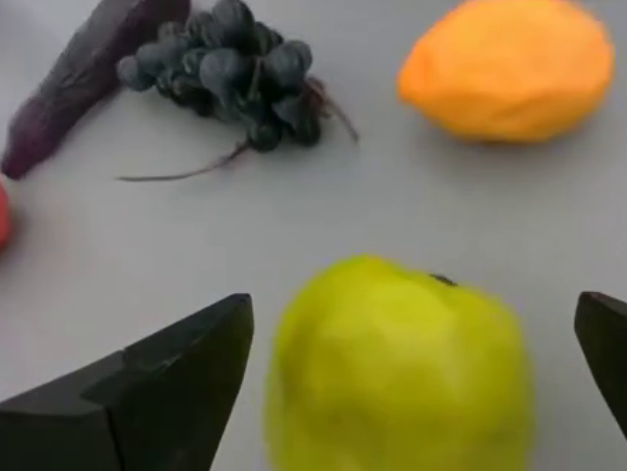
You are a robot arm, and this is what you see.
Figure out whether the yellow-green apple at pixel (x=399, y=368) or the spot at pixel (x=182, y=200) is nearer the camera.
The yellow-green apple at pixel (x=399, y=368).
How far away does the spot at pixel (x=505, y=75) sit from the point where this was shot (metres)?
About 0.151m.
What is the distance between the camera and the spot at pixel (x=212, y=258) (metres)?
Approximately 0.217m.
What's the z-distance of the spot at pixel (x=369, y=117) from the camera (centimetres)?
Estimated at 22.2cm.
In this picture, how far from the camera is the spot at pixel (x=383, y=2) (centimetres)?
Depth: 25.9cm.
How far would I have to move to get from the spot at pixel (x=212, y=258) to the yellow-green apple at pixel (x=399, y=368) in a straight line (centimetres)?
Close to 13.8cm.
